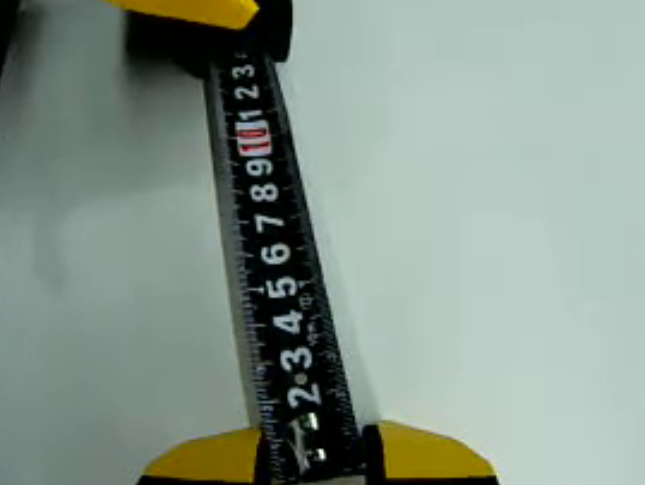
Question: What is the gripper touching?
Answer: The gripper is touching the end of a black measuring tape.

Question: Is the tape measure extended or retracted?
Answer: The tape measure is extended.

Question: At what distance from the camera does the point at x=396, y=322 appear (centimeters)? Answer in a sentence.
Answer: Judging by eye, the point at x=396, y=322 is 14.5 centimeters from the camera.

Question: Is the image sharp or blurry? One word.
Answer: Blurry

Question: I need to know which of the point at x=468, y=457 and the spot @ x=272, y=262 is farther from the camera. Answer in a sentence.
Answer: Of the pair the point at x=468, y=457 and the spot @ x=272, y=262, the one farther out is the spot @ x=272, y=262.

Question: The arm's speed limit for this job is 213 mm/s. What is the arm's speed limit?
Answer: The arm's speed limit is 213 mm/s.

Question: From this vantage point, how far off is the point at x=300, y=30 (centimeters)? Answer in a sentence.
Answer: Relative to the camera, the point at x=300, y=30 sits at a depth of 18.9 centimeters.

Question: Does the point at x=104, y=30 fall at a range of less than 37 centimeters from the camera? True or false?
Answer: True.

